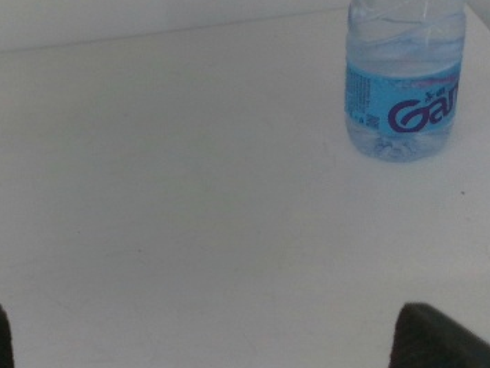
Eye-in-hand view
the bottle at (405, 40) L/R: right
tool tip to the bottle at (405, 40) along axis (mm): 247
